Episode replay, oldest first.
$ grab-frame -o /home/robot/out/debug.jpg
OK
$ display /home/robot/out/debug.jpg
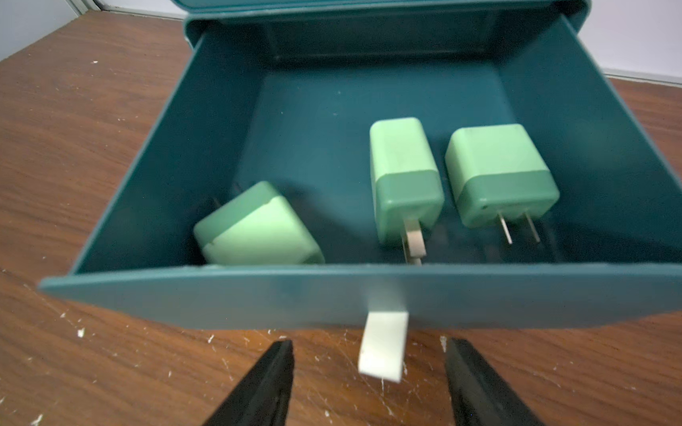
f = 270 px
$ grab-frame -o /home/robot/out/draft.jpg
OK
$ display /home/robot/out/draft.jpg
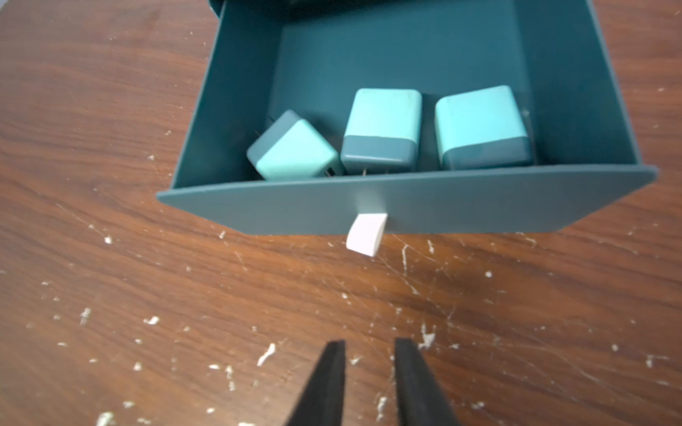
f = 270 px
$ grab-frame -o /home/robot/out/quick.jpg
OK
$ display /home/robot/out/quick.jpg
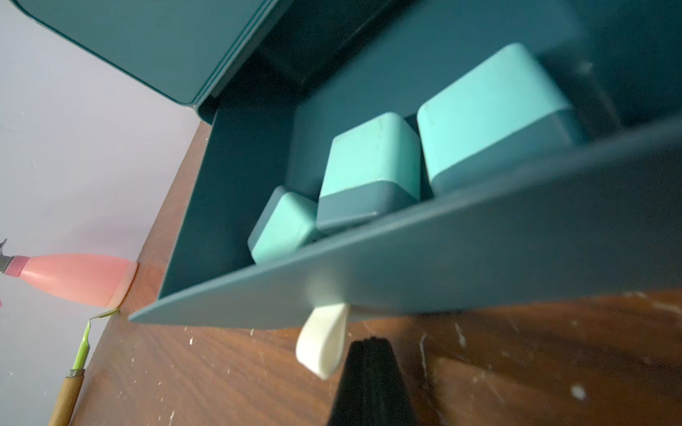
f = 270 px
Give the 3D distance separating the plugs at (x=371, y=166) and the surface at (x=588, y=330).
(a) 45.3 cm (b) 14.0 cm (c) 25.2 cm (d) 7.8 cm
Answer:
d
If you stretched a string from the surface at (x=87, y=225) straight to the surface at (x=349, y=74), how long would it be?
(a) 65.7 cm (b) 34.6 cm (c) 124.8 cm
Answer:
a
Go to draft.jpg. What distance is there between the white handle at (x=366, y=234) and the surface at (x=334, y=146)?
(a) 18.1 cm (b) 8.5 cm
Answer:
b
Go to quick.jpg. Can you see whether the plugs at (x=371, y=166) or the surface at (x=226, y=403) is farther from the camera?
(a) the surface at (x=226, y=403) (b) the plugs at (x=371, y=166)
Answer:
a
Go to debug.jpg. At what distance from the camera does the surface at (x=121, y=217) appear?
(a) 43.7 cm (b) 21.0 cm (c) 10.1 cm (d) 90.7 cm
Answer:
c
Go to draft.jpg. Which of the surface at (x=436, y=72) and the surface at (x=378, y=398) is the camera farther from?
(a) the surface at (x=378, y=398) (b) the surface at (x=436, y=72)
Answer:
b
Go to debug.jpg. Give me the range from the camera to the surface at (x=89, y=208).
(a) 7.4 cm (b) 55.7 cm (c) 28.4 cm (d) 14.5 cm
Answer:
c
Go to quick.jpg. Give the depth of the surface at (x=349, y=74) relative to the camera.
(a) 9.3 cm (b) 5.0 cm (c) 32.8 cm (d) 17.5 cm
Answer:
d
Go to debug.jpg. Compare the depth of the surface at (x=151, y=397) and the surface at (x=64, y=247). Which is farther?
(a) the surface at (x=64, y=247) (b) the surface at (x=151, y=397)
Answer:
a
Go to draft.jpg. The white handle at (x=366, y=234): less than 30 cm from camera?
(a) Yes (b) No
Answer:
a
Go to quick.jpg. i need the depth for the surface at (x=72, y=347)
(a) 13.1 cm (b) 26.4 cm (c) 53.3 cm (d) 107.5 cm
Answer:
c
